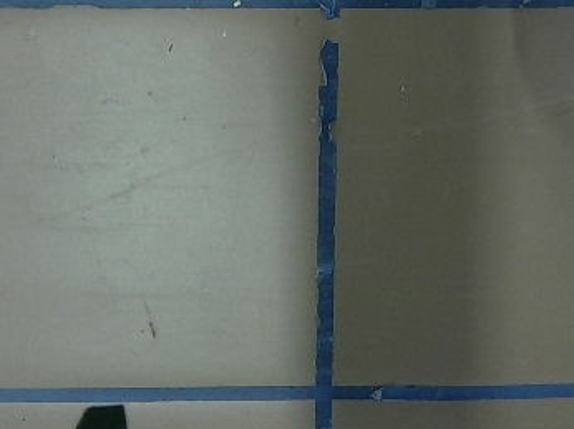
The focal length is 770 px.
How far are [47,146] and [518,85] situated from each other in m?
0.263

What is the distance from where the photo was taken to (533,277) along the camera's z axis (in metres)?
0.459

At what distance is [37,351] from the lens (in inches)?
18.73

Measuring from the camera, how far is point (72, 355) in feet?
1.564

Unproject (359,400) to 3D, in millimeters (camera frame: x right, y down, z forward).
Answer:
(45, 115, 489)

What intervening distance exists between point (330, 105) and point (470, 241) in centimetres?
11.6

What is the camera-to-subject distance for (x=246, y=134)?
42.6 centimetres

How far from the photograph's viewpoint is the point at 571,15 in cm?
40.3

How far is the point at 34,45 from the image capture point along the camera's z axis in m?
0.407

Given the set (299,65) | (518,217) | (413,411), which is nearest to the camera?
(299,65)

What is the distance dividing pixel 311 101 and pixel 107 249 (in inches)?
5.78

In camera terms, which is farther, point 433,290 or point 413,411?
point 413,411

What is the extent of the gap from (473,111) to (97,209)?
0.219 m

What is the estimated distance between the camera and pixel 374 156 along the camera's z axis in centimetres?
43.1

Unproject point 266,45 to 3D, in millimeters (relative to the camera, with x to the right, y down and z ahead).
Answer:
(-11, -91, 408)

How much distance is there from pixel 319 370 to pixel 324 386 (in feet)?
0.040

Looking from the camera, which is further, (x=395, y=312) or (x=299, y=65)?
(x=395, y=312)

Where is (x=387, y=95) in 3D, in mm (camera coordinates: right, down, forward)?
(55, -66, 418)

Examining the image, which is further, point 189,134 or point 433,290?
point 433,290

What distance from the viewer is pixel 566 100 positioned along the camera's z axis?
16.52 inches

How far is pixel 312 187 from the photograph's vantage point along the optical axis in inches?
17.25

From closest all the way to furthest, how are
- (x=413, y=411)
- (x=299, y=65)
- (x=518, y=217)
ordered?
(x=299, y=65) < (x=518, y=217) < (x=413, y=411)

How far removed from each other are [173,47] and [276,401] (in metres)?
0.228
